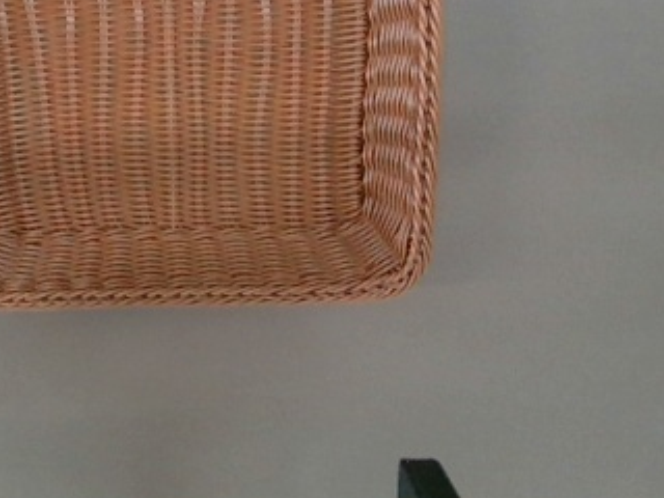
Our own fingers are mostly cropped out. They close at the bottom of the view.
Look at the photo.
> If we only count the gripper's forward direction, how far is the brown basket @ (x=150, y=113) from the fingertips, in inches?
around 16.1 in
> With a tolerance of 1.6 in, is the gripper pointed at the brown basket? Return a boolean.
false
